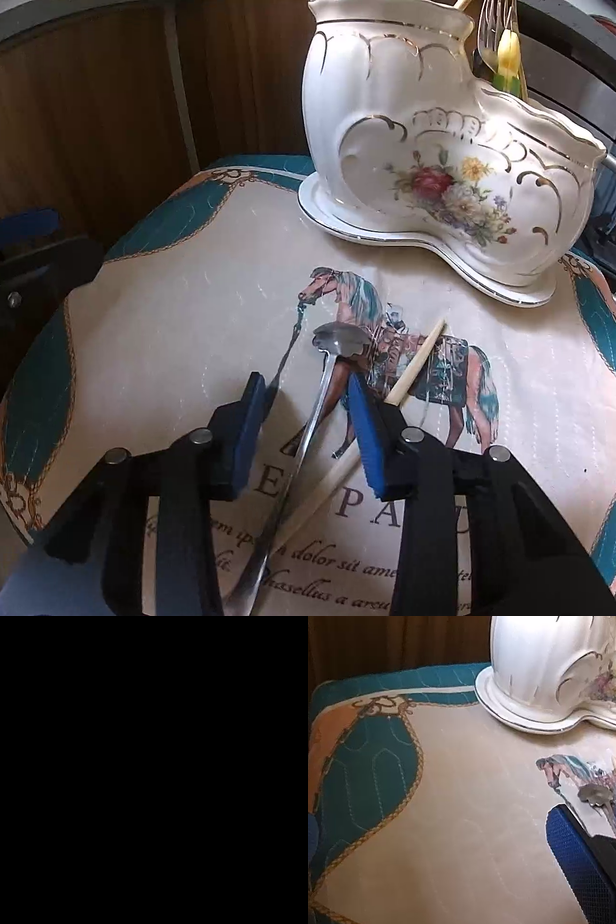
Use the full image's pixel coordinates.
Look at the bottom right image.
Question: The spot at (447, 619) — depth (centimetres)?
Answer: Approximately 41.7 cm.

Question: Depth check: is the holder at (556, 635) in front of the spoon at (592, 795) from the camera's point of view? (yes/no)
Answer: Yes.

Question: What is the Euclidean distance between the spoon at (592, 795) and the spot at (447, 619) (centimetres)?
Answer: Approximately 33.9 cm.

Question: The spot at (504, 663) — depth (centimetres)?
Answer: Approximately 21.5 cm.

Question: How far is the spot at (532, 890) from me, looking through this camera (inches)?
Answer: Approximately 6.5 in.

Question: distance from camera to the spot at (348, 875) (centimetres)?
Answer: Approximately 15.4 cm.

